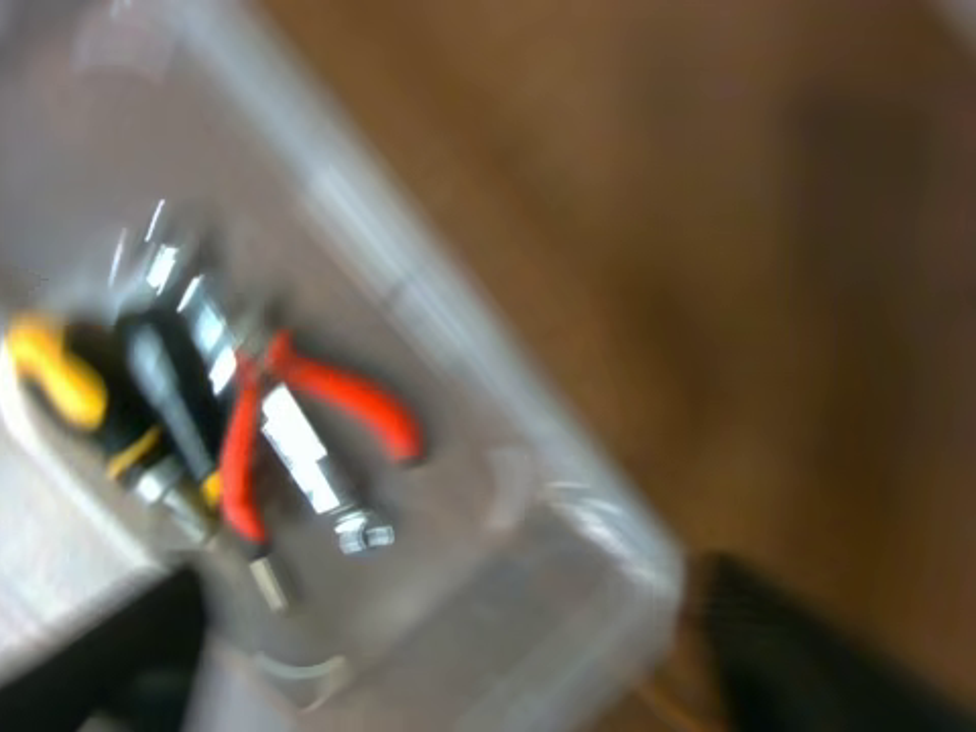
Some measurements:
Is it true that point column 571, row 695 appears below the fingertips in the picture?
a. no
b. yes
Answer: b
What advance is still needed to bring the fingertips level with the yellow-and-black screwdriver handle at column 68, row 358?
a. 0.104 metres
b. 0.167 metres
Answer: b
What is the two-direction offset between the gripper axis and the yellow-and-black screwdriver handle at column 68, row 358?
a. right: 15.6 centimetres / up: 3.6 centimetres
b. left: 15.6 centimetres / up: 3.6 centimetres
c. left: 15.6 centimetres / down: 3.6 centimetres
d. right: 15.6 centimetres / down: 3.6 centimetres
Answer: c
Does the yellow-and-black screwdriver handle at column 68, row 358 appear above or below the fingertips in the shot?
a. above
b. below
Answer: a
